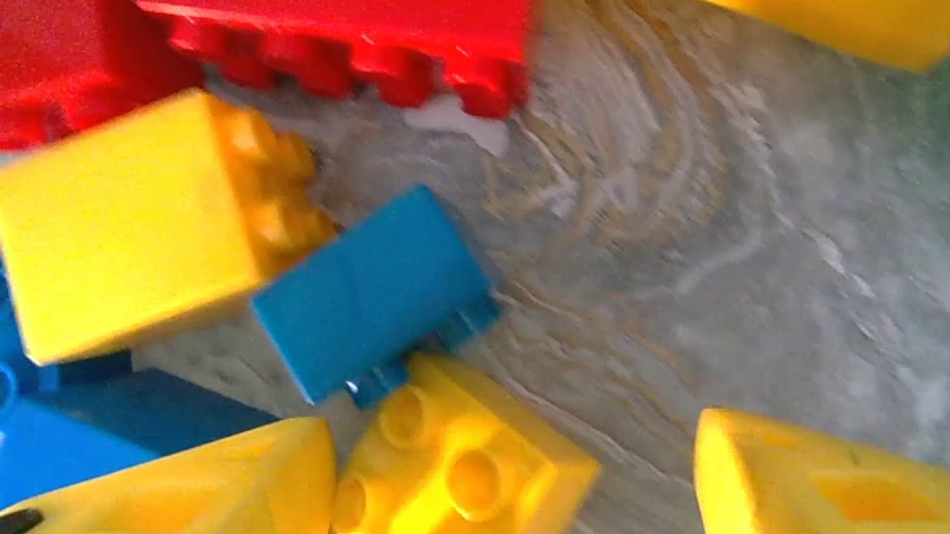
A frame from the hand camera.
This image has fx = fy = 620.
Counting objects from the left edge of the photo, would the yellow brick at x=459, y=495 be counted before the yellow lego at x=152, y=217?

no

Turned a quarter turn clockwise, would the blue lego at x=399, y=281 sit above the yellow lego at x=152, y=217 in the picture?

no

